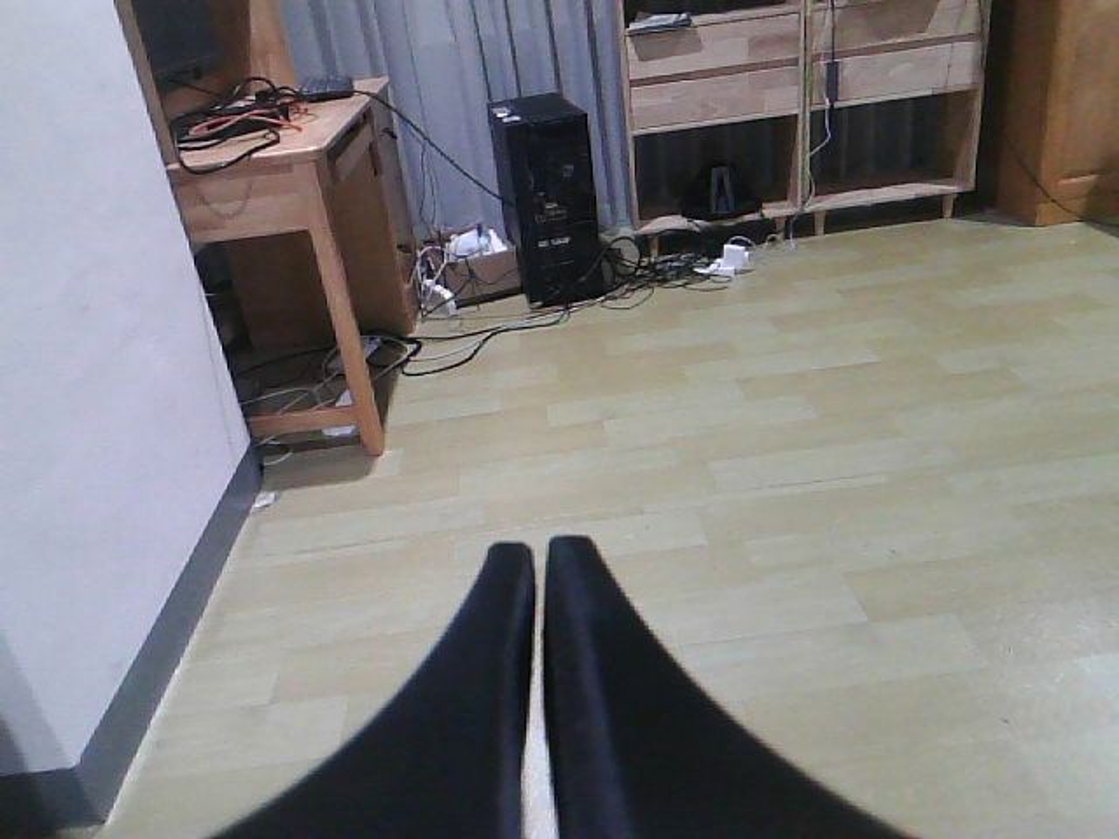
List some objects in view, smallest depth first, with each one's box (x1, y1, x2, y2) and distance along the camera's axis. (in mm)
1. wooden desk: [168, 94, 385, 454], 1798 mm
2. red cable: [187, 108, 302, 140], 1955 mm
3. black computer tower: [490, 93, 605, 304], 2588 mm
4. wooden cabinet: [988, 0, 1119, 225], 2772 mm
5. white power adapter: [696, 243, 754, 278], 2866 mm
6. white power adapter: [423, 281, 456, 316], 2873 mm
7. black bag: [680, 164, 762, 220], 3002 mm
8. gray curtain: [283, 0, 631, 234], 3140 mm
9. wooden shelf unit: [622, 0, 988, 232], 3243 mm

